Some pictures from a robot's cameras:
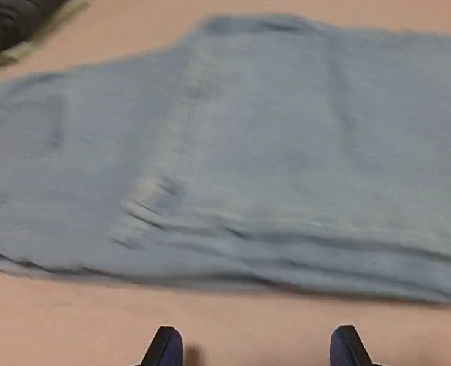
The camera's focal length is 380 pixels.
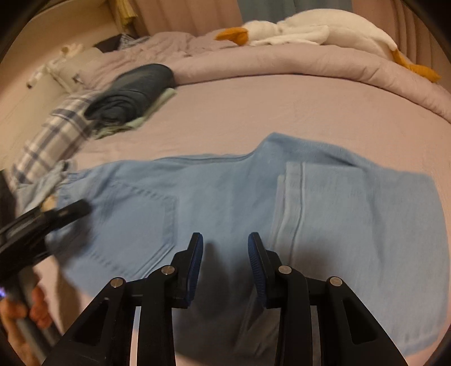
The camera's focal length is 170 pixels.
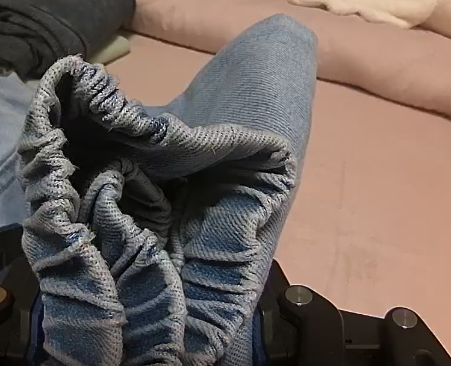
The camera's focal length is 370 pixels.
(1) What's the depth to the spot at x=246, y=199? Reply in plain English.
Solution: I'd estimate 9.3 cm.
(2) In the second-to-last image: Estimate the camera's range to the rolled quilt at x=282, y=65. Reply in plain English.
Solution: Around 32.6 cm.
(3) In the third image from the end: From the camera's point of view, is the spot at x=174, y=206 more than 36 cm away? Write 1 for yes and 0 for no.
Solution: 0
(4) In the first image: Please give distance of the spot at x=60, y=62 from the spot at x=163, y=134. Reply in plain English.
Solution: Roughly 25.7 cm in a straight line.
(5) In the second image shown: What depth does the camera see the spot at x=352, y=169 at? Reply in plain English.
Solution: It's 13.4 cm away.
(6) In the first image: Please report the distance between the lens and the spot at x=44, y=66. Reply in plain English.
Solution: The spot at x=44, y=66 sits about 39.8 cm away.
